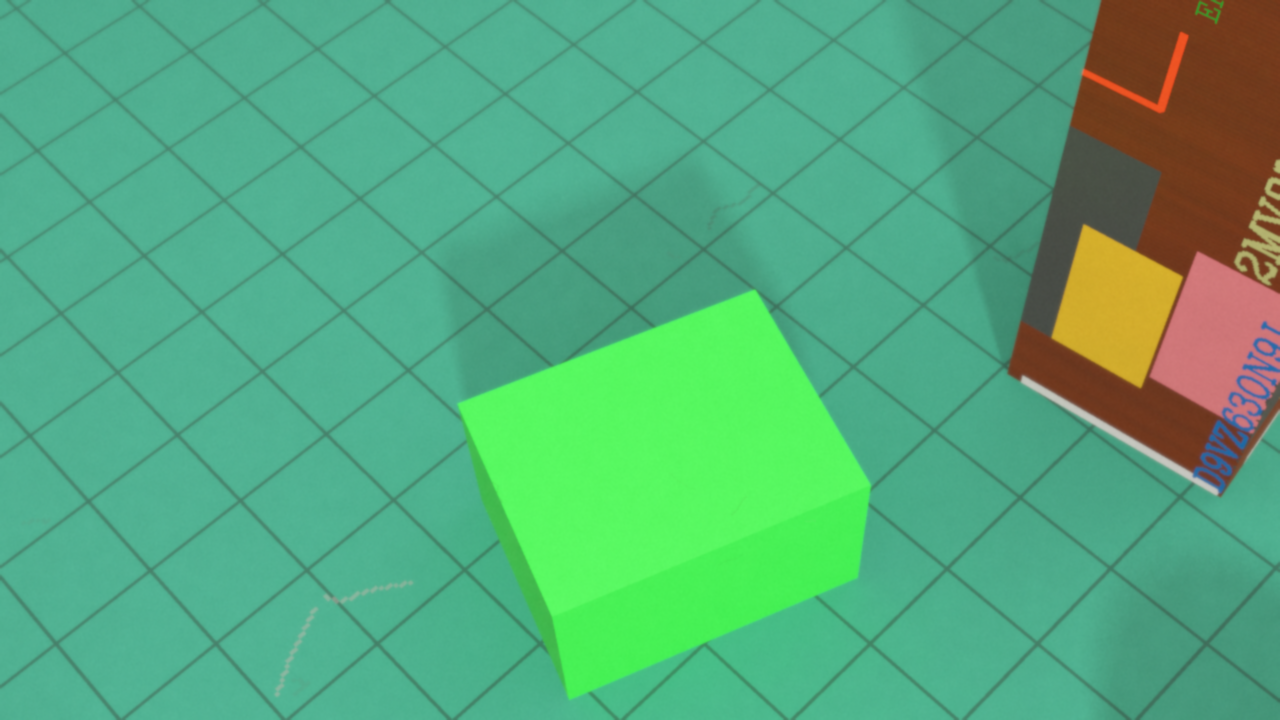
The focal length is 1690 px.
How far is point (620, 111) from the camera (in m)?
0.29
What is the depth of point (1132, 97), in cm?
19.8
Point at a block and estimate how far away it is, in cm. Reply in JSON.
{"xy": [666, 490], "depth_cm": 21.7}
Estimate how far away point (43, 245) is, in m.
0.28
